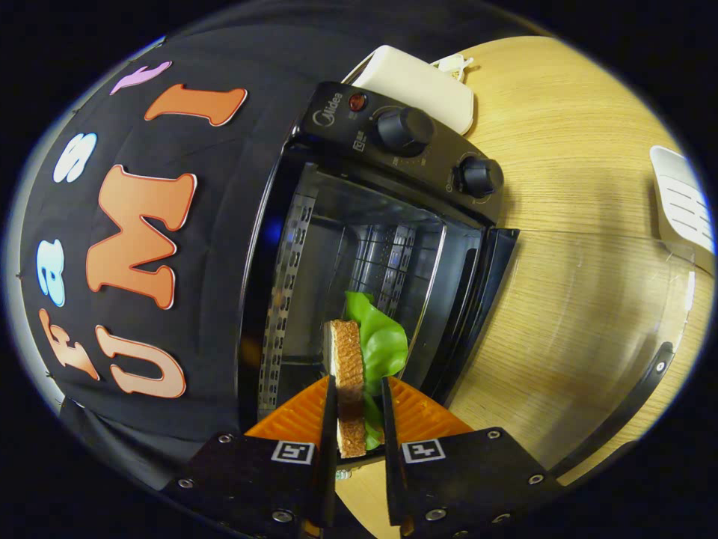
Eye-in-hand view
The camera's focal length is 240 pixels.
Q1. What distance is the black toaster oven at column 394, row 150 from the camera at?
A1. I'd estimate 0.115 m.

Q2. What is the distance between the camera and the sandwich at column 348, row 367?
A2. It's 0.130 m away.

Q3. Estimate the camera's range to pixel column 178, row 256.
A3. I'd estimate 0.444 m.

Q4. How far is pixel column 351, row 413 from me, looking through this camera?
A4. Somewhere near 0.116 m.

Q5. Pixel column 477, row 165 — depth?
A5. 0.139 m from the camera.

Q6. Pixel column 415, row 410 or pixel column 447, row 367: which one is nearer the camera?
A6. Pixel column 415, row 410 is closest.

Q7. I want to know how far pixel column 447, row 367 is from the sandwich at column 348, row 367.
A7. Roughly 0.106 m.

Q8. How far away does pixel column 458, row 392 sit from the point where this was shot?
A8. 0.195 m, roughly.

